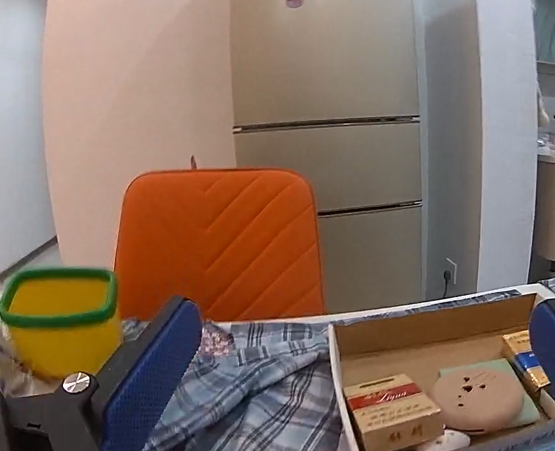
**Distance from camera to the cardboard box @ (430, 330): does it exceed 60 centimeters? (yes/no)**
no

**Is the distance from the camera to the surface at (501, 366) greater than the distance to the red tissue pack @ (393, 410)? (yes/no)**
yes

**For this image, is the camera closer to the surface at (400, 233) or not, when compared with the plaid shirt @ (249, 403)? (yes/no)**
no

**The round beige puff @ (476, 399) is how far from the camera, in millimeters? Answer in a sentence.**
The camera is separated from the round beige puff @ (476, 399) by 262 millimeters.

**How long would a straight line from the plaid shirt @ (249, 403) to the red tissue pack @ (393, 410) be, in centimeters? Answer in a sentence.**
Between the plaid shirt @ (249, 403) and the red tissue pack @ (393, 410), the distance is 13.8 centimeters.

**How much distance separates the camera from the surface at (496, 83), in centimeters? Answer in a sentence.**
From the lens, the surface at (496, 83) is about 106.2 centimeters away.

